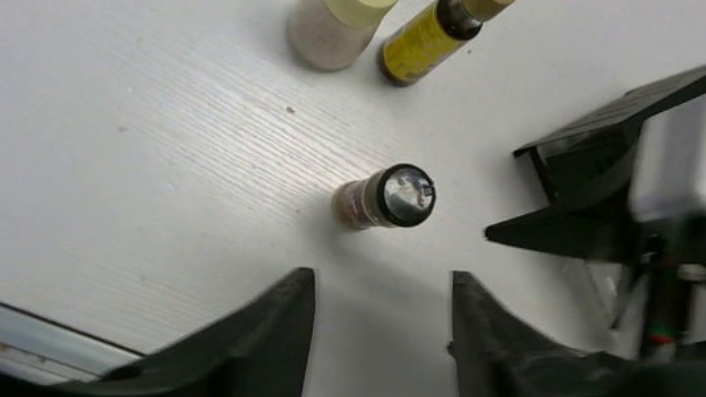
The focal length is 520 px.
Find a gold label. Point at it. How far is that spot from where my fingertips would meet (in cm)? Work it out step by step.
Where the fingertips would meet: at (381, 279), depth: about 14.9 cm
Gold label: at (420, 45), depth: about 38.1 cm
Ahead = object depth - fingertip depth = 38.1 - 14.9 = 23.2 cm
Right of the fingertips: about 2.0 cm
Down from the fingertips: about -14.6 cm
Straight-line distance = sqrt(ahead^2 + right^2 + down^2) = sqrt(23.2^2 + 2.0^2 + (-14.6)^2) = 27.5 cm
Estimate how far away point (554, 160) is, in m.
0.47
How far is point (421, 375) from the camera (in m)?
0.45
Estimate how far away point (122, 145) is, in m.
0.36
